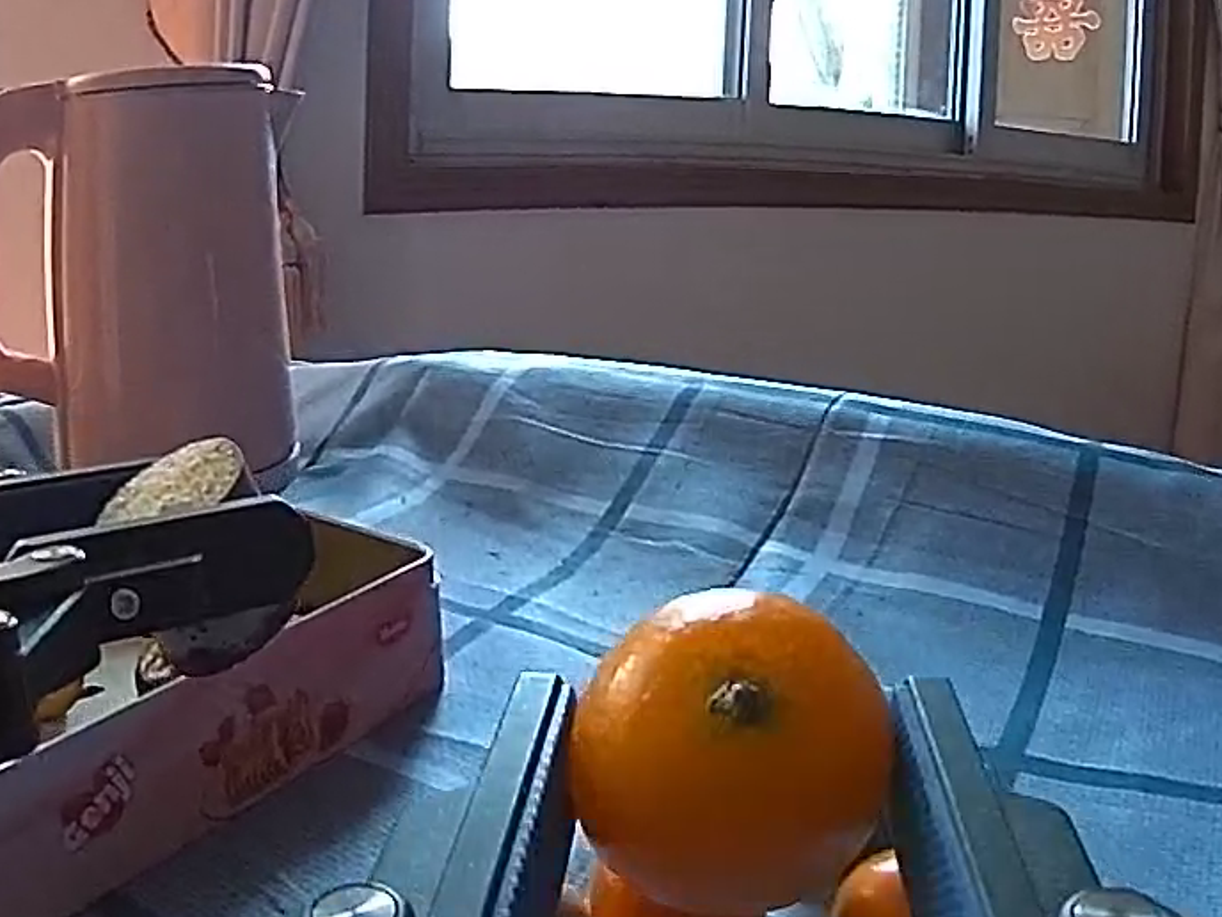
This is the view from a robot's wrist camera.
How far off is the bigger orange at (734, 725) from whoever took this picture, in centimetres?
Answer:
Approximately 9.9 centimetres.
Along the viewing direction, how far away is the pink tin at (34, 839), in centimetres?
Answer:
The pink tin at (34, 839) sits about 21.7 centimetres away.
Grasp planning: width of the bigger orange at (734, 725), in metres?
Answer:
Close to 0.031 metres.
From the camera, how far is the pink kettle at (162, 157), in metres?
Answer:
It's about 0.479 metres away.
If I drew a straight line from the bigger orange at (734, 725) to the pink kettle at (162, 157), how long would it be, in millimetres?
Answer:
About 498 millimetres, straight-line.
